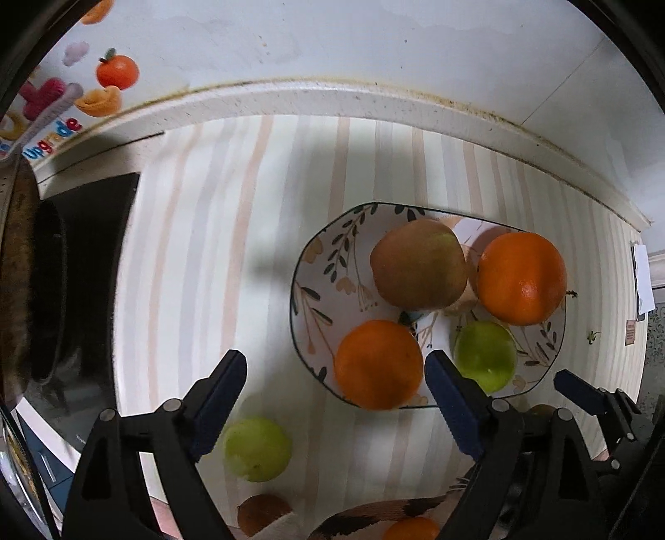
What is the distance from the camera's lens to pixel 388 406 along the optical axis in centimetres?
15.3

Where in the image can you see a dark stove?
(83, 270)

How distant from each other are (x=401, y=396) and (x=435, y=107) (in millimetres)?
262

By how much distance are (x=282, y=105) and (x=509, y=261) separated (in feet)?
0.832

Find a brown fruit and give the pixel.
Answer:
(262,513)

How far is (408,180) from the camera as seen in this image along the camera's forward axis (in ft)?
0.746

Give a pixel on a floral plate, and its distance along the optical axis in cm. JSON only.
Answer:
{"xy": [316, 266], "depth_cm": 19.3}

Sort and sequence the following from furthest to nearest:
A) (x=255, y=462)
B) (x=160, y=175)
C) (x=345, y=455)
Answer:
(x=160, y=175) → (x=345, y=455) → (x=255, y=462)

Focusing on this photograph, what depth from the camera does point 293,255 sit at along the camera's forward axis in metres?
0.215

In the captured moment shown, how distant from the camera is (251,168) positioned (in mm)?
223

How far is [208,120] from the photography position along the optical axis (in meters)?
0.226

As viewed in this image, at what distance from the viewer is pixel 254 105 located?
0.212 meters

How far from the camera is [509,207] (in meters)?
0.230

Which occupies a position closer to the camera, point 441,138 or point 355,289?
point 355,289

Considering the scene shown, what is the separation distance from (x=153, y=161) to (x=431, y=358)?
0.334 m

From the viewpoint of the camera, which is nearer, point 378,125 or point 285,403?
point 285,403

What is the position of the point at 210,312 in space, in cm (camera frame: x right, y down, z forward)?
(-11.0, 2.7, 20.6)

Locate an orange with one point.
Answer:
(411,530)

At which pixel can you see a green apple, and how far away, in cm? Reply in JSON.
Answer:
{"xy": [484, 355], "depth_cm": 15.5}

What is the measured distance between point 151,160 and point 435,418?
16.41 inches

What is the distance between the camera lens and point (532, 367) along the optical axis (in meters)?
0.191

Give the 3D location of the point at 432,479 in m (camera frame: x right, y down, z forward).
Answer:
(0.103, 0.208, 0.192)

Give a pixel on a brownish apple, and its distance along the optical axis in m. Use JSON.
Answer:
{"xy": [417, 264], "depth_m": 0.152}
